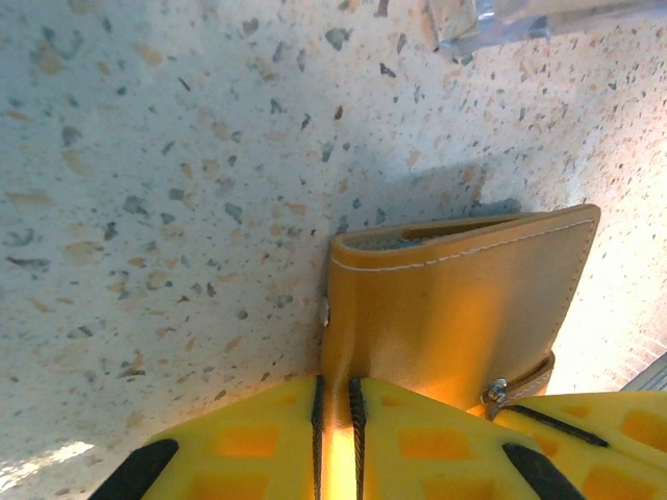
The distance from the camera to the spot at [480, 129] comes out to 93 mm.
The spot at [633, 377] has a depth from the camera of 317 mm.
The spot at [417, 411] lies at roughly 72 mm from the camera.
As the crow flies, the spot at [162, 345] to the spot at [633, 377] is 373 mm.
